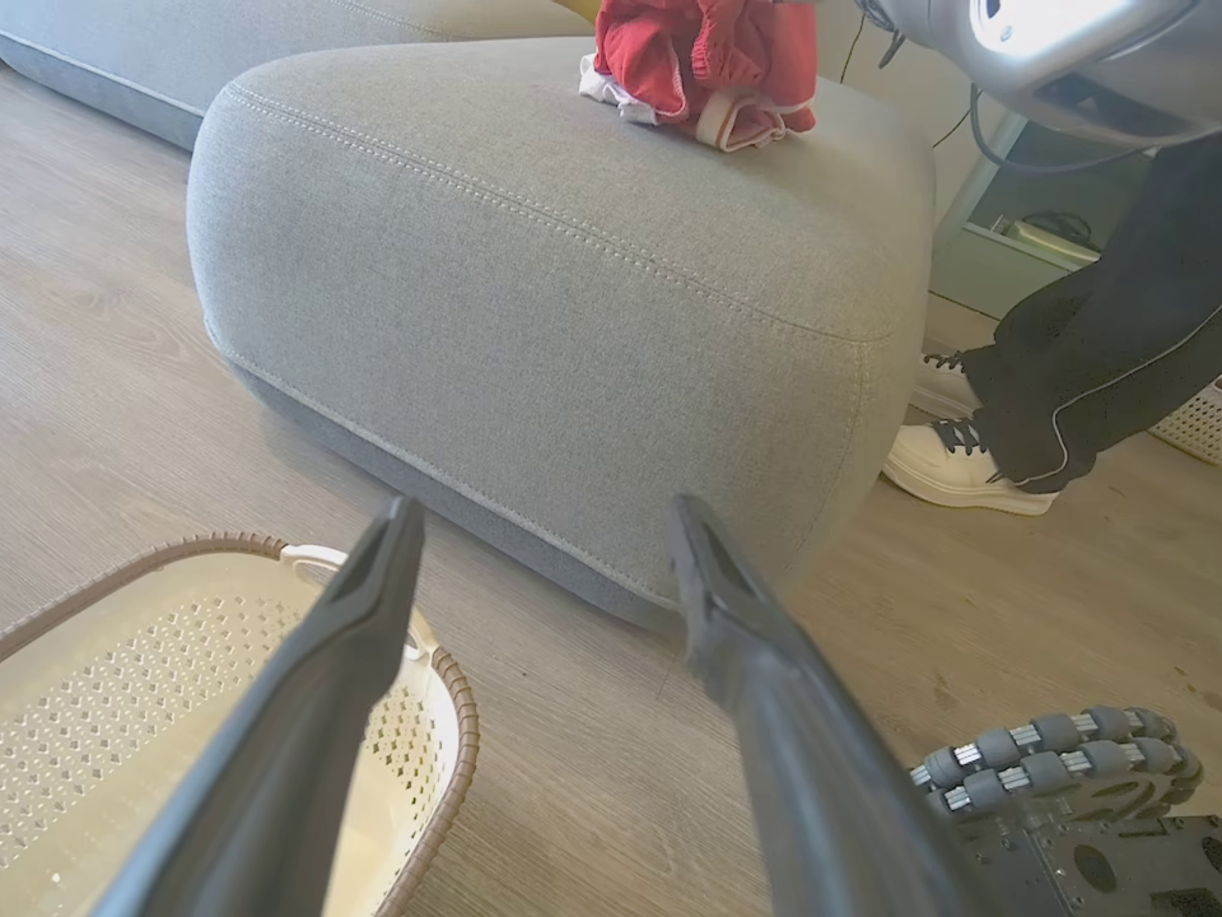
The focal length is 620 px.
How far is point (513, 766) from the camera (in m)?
0.460
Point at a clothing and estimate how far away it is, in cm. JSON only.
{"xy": [708, 59], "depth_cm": 39.4}
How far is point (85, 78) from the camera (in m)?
1.068
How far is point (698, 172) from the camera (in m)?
0.418
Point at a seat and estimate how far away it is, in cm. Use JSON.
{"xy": [541, 293], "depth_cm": 38.8}
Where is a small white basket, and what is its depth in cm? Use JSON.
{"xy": [1217, 427], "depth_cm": 108.4}
